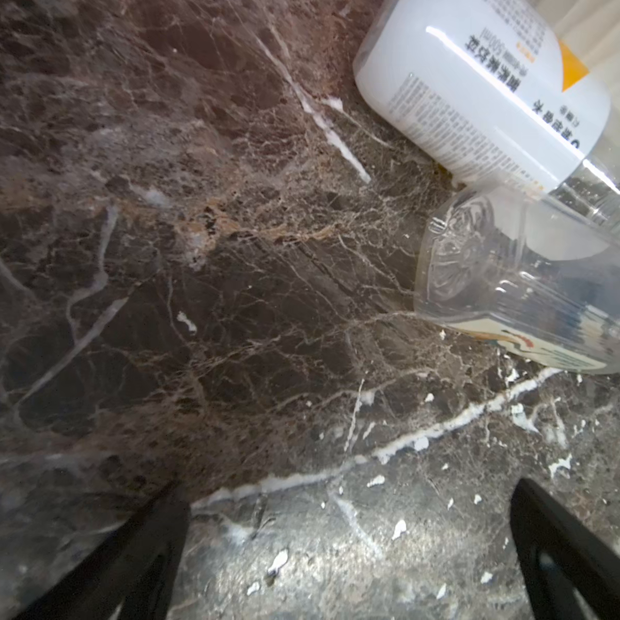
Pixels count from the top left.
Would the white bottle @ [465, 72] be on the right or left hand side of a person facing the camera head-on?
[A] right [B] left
[B] left

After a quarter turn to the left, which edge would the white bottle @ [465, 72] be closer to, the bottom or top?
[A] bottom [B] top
[B] top

